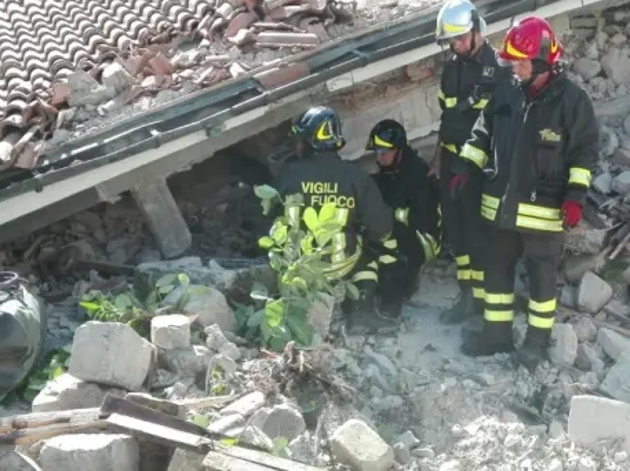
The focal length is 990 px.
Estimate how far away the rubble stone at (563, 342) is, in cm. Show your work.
Endpoints: (563, 323), (563, 367)
True span ~ 28.7 cm
Span in the image = 367 - 323 = 44 px
Depth = focal length * true span / span in the image = 990 * 28.7 / 44 = 645.8 cm
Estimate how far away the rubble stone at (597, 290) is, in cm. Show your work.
Endpoints: (592, 271), (592, 314)
True span ~ 30.0 cm
Span in the image = 314 - 271 = 43 px
Depth = focal length * true span / span in the image = 990 * 30.0 / 43 = 690.7 cm
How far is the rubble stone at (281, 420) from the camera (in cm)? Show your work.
Endpoints: (251, 422), (305, 422)
True span ~ 28.7 cm
Span in the image = 305 - 251 = 54 px
Depth = focal length * true span / span in the image = 990 * 28.7 / 54 = 526.2 cm
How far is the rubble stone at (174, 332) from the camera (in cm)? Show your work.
Endpoints: (150, 332), (191, 332)
True span ~ 24.1 cm
Span in the image = 191 - 150 = 41 px
Depth = focal length * true span / span in the image = 990 * 24.1 / 41 = 581.9 cm
